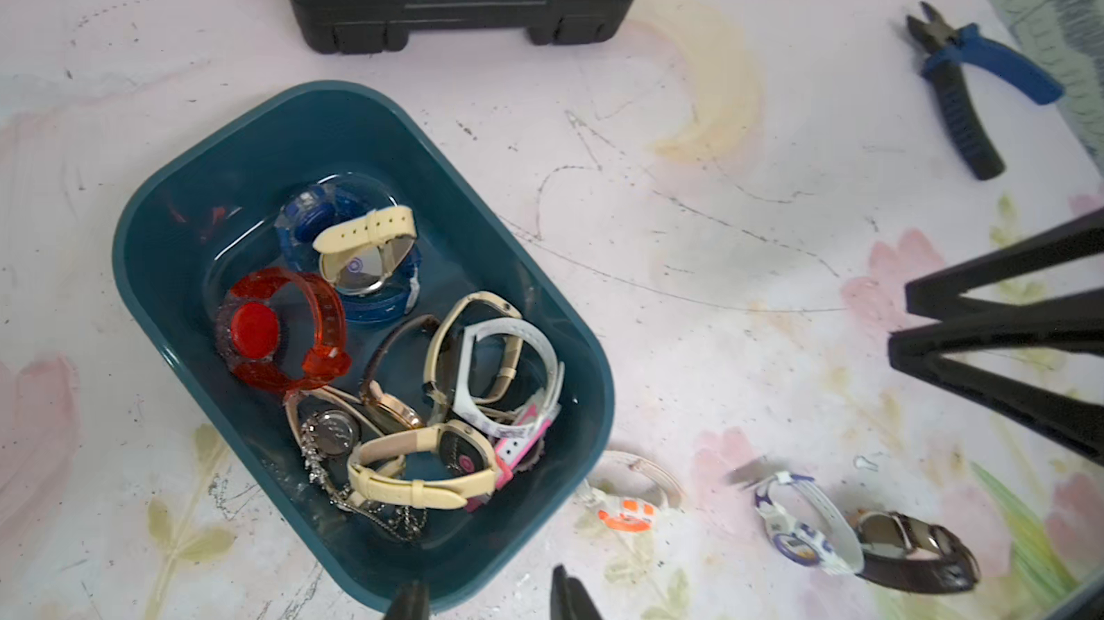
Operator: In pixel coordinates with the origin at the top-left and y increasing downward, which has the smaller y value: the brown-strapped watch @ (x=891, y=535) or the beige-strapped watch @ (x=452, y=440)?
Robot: the beige-strapped watch
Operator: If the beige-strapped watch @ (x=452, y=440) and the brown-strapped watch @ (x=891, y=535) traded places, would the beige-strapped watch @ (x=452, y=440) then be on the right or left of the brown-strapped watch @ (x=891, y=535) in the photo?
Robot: right
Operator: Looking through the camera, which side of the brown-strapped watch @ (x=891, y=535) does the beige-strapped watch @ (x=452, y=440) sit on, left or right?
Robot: left
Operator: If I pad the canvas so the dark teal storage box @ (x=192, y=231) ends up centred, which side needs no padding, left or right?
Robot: right
